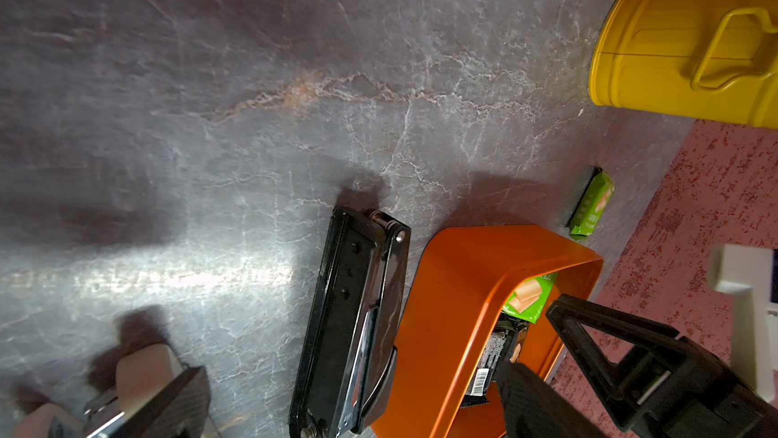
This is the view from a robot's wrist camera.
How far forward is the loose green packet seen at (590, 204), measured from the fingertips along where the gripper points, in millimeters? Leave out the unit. 247
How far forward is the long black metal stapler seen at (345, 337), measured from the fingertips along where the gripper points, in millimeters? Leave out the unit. 51
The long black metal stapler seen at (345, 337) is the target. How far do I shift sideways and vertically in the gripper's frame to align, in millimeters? left 5, down 41
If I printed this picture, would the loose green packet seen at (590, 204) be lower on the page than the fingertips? no
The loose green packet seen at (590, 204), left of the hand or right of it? right
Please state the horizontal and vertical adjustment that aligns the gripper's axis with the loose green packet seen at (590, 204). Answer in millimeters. right 268, down 66
